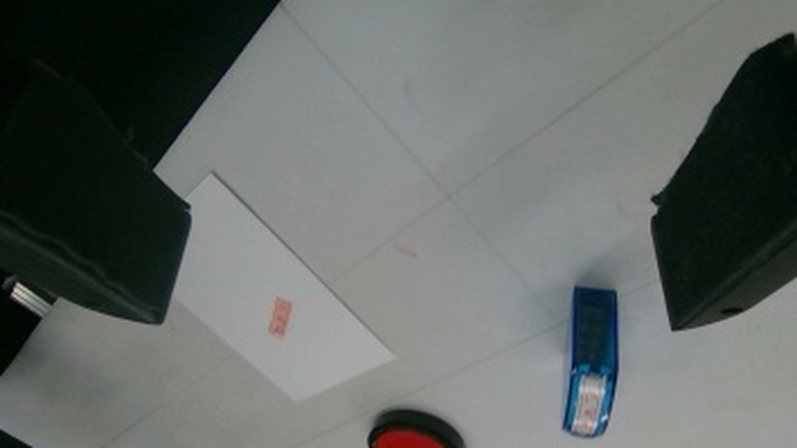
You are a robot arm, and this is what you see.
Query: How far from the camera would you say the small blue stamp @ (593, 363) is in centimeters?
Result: about 20.4 cm
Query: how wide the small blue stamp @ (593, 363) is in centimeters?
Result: about 1.8 cm
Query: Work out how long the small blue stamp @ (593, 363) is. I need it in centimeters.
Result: about 6.9 cm
